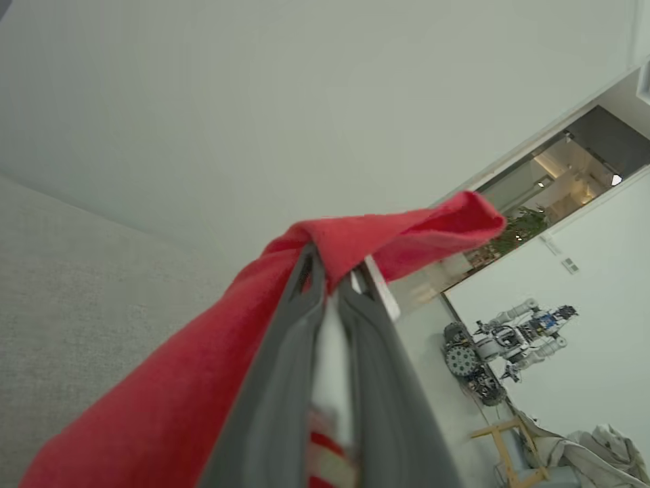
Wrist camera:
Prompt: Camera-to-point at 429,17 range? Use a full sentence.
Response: From the viewpoint of this photo, the point at 429,17 is 0.57 m away.

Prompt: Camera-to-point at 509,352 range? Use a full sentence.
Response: From the viewpoint of this photo, the point at 509,352 is 2.41 m away.

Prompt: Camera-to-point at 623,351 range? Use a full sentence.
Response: From the viewpoint of this photo, the point at 623,351 is 2.50 m away.

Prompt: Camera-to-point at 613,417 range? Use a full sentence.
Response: From the viewpoint of this photo, the point at 613,417 is 2.39 m away.

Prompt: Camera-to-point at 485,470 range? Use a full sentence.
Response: From the viewpoint of this photo, the point at 485,470 is 1.84 m away.

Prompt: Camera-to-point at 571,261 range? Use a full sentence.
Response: From the viewpoint of this photo, the point at 571,261 is 2.99 m away.

